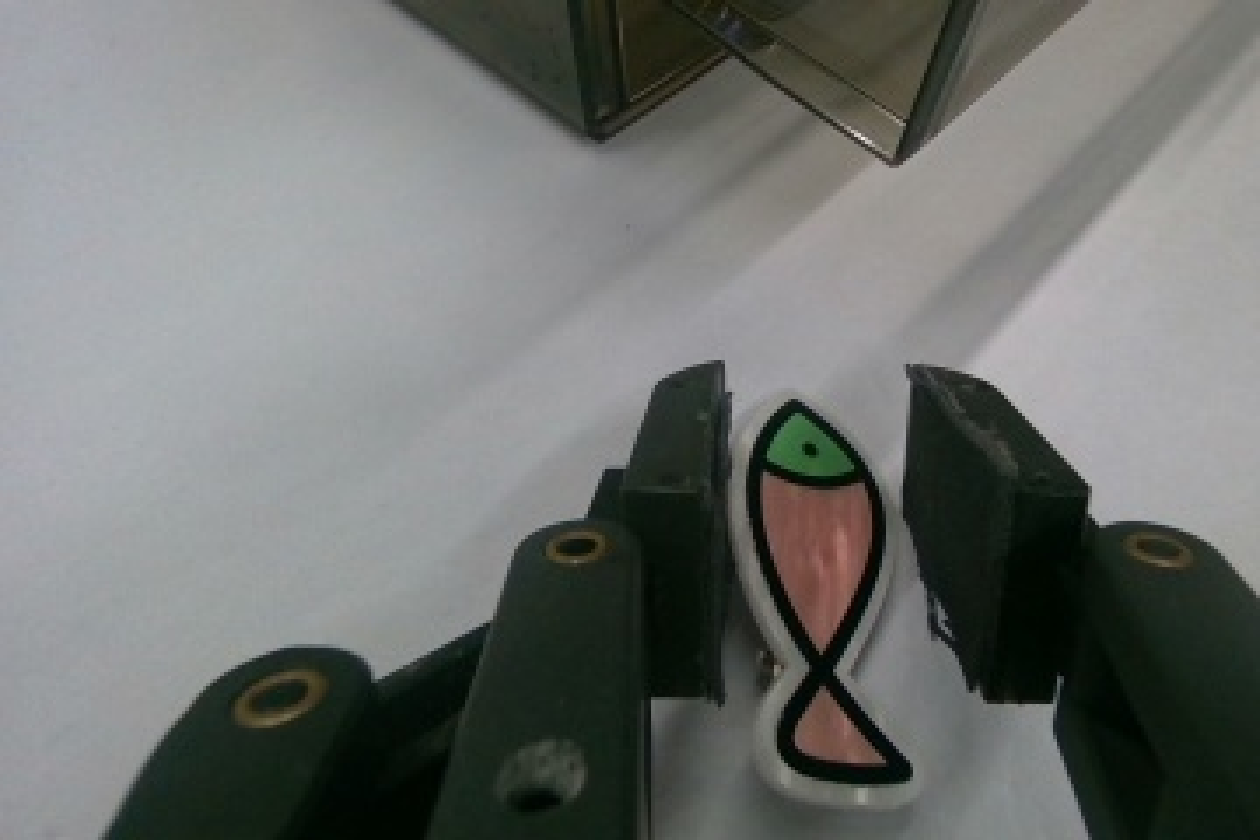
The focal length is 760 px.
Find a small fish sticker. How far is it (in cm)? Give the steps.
Position in the image: (806, 512)
Endpoints: (755, 614), (883, 598)
Size in the image = √((883 - 755)² + (614 - 598)²) = 129 px
True size ≈ 1.6 cm
Distance = focal length × true size / size in the image = 760 × 1.6 / 129 = 9.4 cm
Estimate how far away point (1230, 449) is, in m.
0.119
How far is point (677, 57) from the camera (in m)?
0.146
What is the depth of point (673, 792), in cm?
9.3
